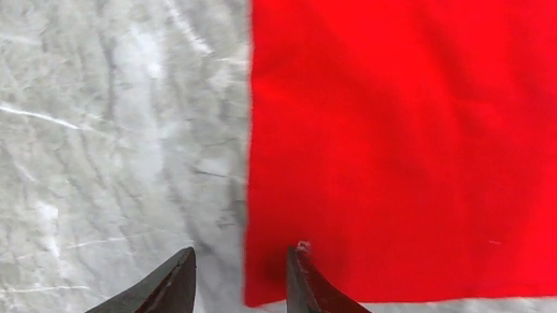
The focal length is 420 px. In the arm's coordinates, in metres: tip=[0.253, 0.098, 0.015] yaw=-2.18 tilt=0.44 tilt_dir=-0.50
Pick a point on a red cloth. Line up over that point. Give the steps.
Red cloth: at (420, 146)
Going straight down, the gripper lands at: (239, 250)
Gap right in the image ~ 0.058 m
Gap up in the image ~ 0.041 m
Image right, in the arm's axes = (cos(yaw), sin(yaw)) = (cos(-2.18), sin(-2.18)) = (-0.572, -0.820)
Image up, in the arm's axes = (-sin(yaw), cos(yaw)) = (0.820, -0.572)
Move = gap right * image right + gap up * image up = 0.058 * (-0.572, -0.820) + 0.041 * (0.820, -0.572) = (0.000, -0.071) m
Goal = tip + move = (0.253, 0.098) + (0.000, -0.071) = (0.253, 0.027) m
Length of the move = sqrt(0.000**2 + (-0.071)**2) = 0.071 m
Lined up before the move (within 0.02 m)? 0.071 >= 0.02, so no
